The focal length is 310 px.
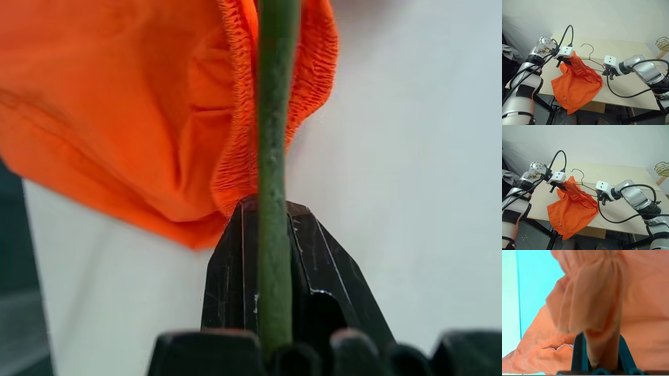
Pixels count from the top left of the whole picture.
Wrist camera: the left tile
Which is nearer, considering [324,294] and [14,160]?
[324,294]

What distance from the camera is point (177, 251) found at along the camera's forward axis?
184 mm

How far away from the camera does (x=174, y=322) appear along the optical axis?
7.28 inches

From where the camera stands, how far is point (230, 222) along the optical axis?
74mm

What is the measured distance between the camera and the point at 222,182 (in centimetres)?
10.4

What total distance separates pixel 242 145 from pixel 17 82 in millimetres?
149

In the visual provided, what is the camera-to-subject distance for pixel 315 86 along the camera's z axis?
0.09 metres

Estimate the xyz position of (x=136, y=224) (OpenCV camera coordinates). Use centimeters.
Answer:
(-6.4, 2.1, 18.1)

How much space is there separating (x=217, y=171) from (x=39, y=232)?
140 mm

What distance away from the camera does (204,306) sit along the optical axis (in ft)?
0.20

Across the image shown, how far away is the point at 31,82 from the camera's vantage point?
0.16 metres

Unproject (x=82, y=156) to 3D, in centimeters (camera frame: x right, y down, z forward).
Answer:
(-9.4, -1.8, 17.6)

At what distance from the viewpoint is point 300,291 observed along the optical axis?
0.196 ft

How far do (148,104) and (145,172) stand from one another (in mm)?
36

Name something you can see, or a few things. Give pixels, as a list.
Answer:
- wire (270, 157)

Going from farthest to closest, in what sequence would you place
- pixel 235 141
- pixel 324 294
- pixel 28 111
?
pixel 28 111
pixel 235 141
pixel 324 294

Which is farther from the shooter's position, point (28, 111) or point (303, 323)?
point (28, 111)

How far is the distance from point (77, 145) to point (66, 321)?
4.04 inches
